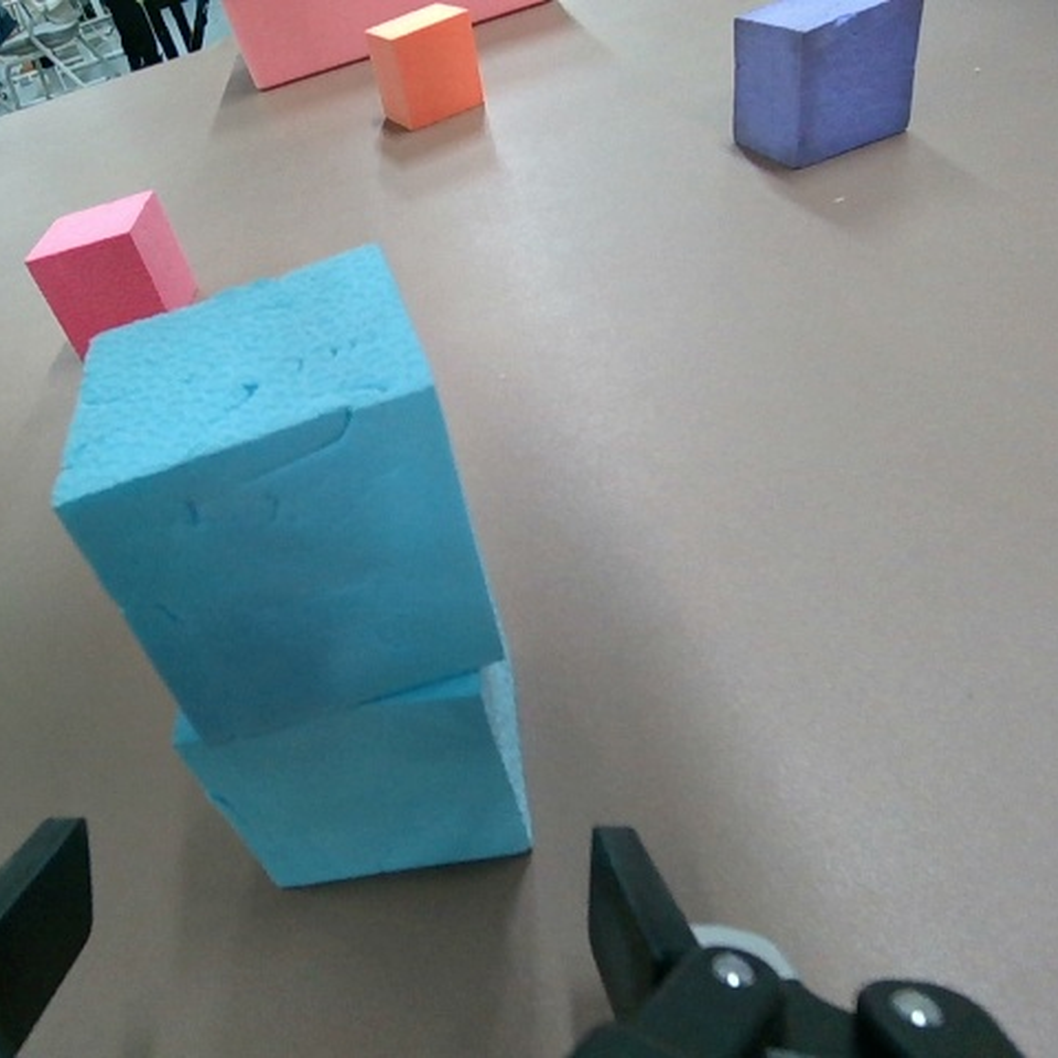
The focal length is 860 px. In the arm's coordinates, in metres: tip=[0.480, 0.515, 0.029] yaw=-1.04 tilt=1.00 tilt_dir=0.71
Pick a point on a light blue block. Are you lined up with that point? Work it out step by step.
Light blue block: at (406, 781)
Where the gripper would land if lowered vertically: (406, 936)
Error right in the picture ≈ 0.010 m
Error up in the picture ≈ 0.016 m
Picture right, in the arm's axes = (cos(yaw), sin(yaw)) = (cos(-1.04), sin(-1.04)) = (0.506, -0.862)
Picture up, in the arm's axes = (-sin(yaw), cos(yaw)) = (0.862, 0.506)
Move = error right × picture right + error up × picture up = 0.010 × (0.506, -0.862) + 0.016 × (0.862, 0.506) = (0.019, -0.001) m
New position = tip + move = (0.480, 0.515) + (0.019, -0.001) = (0.499, 0.514) m
Length of the move = √(0.019² + (-0.001)²) = 0.019 m
Lined up (within 0.02 m)? 0.019 < 0.02, so yes
